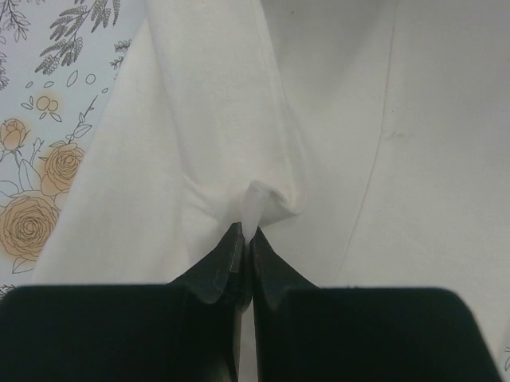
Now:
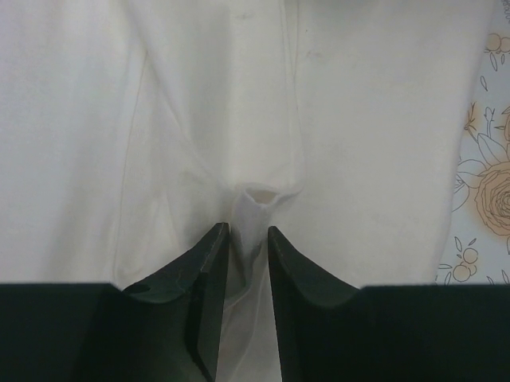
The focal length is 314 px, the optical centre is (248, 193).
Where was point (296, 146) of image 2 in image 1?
[373, 220]
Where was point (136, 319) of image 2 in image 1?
on the gripper
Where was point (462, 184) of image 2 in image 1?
out of view
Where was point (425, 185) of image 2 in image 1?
[494, 268]
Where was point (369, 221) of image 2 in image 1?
hidden
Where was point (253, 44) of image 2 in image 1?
[341, 120]
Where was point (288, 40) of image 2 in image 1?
[374, 118]
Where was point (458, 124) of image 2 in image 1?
out of view
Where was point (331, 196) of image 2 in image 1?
[401, 271]
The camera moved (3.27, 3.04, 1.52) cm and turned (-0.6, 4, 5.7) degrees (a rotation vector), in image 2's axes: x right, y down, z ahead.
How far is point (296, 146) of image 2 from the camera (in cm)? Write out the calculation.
Same point in image 1: (373, 220)
Lens distortion: small
With the camera's turn undone = (373, 220) rotated by (0.6, -4, -5.7) degrees = (350, 205)
Disparity in y = 205 − 146 = 59 px
Pixels from centre = 205 − 193 = 12 px
Depth = (focal length × move down − pixels from centre × move ahead) / disparity = (314 × 3.04 − 12 × 1.52) / 59 = (954.56 − 18.24) / 59 = 936.32 / 59 = 15.9 cm
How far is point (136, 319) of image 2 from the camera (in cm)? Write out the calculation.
Same point in image 1: it moves with the camera, so can't triangulate
Estimated depth ≈ 3.6 cm
